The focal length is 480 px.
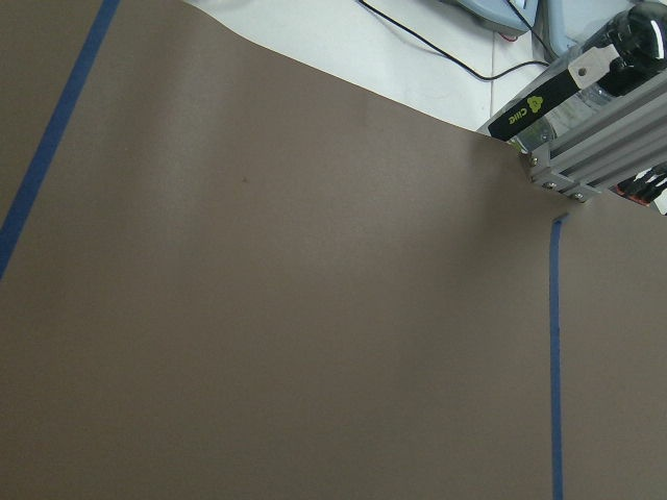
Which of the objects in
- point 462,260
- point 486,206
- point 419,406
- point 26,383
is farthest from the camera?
point 486,206

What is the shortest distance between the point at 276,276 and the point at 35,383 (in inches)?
5.82

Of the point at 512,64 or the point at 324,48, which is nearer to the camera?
the point at 324,48

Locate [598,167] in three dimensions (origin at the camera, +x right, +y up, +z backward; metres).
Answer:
(0.221, 0.072, -0.405)

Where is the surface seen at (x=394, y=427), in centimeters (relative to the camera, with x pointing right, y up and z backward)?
(4.0, -11.7, -32.4)

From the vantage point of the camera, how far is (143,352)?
280 millimetres

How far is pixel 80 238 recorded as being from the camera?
0.285 meters

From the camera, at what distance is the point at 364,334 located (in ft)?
1.103

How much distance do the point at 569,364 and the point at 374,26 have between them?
1.397 ft

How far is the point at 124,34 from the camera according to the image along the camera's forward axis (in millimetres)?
333

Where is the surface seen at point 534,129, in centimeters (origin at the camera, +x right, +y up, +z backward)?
(18.0, 11.1, -43.6)

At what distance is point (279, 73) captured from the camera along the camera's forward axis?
0.373m

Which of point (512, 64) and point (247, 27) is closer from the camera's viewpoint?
point (247, 27)

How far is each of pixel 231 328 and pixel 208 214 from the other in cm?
7.7

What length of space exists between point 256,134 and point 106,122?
0.322 feet

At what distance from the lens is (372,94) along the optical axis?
40.2 centimetres

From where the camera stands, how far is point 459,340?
36.3cm

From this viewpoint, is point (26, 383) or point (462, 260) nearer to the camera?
point (26, 383)

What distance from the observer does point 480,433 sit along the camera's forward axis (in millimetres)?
346

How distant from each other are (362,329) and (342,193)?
10.2cm

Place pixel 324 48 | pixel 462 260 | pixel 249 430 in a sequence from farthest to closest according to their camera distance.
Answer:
pixel 324 48 → pixel 462 260 → pixel 249 430

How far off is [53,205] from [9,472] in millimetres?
145

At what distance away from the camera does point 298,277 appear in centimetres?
33.0
